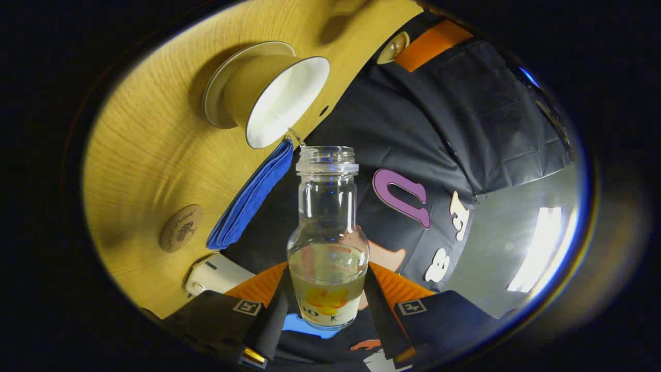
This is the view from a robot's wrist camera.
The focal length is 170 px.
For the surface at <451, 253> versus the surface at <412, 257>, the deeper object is the surface at <451, 253>.
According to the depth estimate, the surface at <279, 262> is 49.7 centimeters from the camera.
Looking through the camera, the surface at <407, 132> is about 72.6 centimeters away.
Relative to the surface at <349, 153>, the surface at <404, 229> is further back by 56.0 centimeters.
